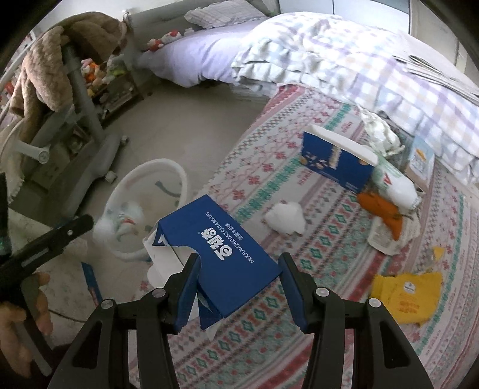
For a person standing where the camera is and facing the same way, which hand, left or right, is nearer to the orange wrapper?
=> right
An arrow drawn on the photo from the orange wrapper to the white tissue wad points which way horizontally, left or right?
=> left
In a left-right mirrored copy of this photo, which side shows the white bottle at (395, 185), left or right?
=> left
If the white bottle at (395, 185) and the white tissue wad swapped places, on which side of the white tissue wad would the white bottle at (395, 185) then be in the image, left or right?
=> left
